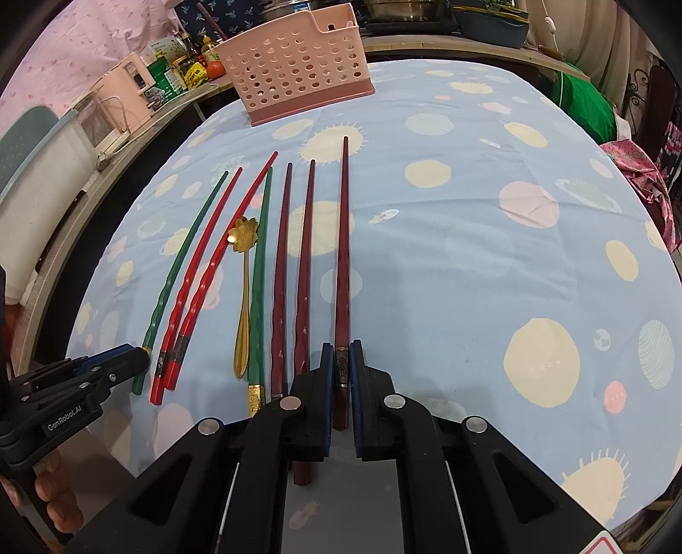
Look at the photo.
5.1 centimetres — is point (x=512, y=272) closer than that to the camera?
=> no
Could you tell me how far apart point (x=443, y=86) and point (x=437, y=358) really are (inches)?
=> Roughly 14.1 inches.
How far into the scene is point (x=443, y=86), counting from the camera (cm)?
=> Roughly 26.9 centimetres.
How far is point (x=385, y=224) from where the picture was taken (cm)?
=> It's roughly 16.4 centimetres from the lens.
